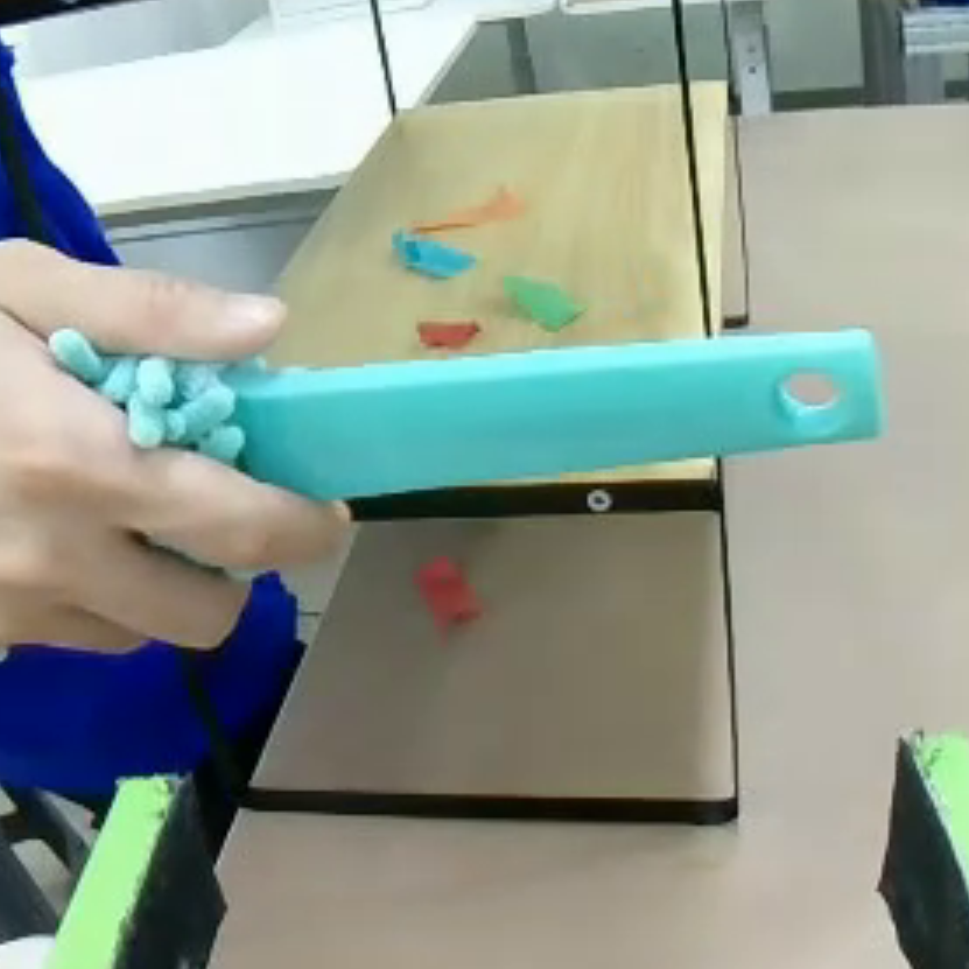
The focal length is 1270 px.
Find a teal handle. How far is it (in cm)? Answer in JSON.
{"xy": [421, 425], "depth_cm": 25.5}
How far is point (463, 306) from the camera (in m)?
0.512
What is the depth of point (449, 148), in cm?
67.4
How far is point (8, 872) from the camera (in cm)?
127.2
